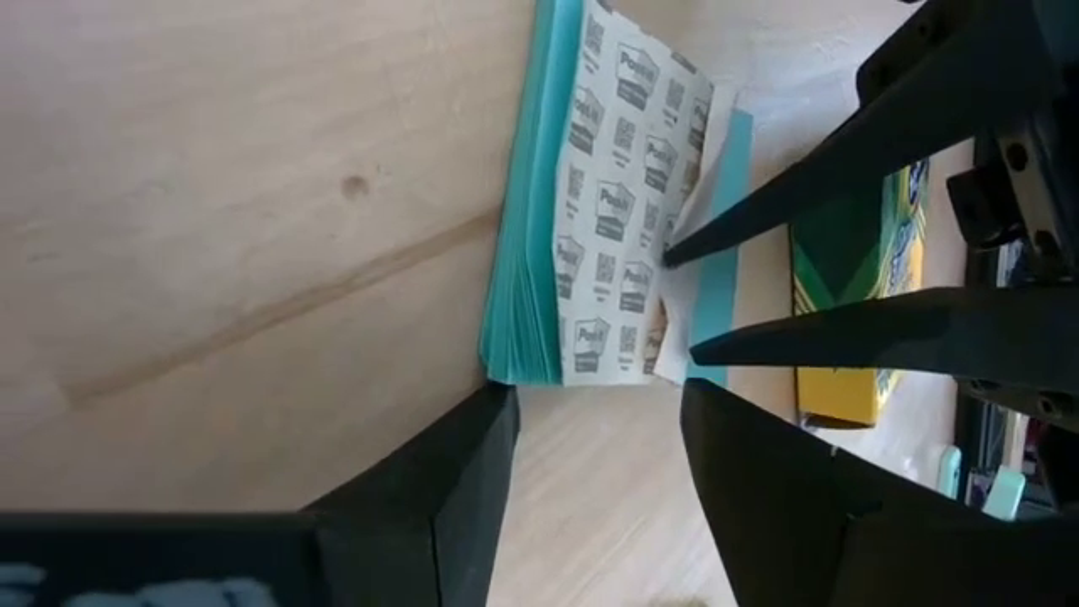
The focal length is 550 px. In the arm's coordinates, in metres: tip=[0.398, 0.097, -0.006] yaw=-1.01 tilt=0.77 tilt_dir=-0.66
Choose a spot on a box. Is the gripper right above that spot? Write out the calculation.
Box: at (860, 236)
Where the gripper would land: (555, 388)
Error right in the picture: about 0.134 m
Error up in the picture: about 0.034 m
Picture right, in the arm's axes = (cos(yaw), sin(yaw)) = (cos(-1.01), sin(-1.01)) = (0.532, -0.847)
Picture up, in the arm's axes = (-sin(yaw), cos(yaw)) = (0.847, 0.532)
Move = error right * picture right + error up * picture up = 0.134 * (0.532, -0.847) + 0.034 * (0.847, 0.532) = (0.100, -0.095) m
Target = tip + move = (0.398, 0.097) + (0.100, -0.095) = (0.498, 0.002) m
Distance to move = sqrt(0.100^2 + (-0.095)^2) = 0.138 m
Lined up (within 0.02 m)? 0.138 >= 0.02, so no
